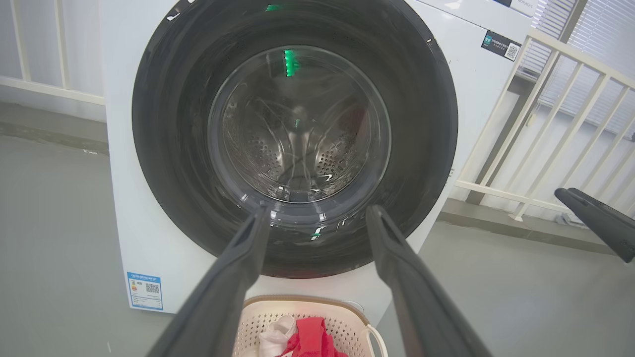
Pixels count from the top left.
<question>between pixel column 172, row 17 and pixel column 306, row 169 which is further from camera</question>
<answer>pixel column 306, row 169</answer>
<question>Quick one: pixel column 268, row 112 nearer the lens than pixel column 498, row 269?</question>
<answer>yes</answer>
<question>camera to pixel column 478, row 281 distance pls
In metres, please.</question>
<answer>1.022 meters</answer>
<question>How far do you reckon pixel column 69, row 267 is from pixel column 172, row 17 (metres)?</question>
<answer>0.710 meters</answer>
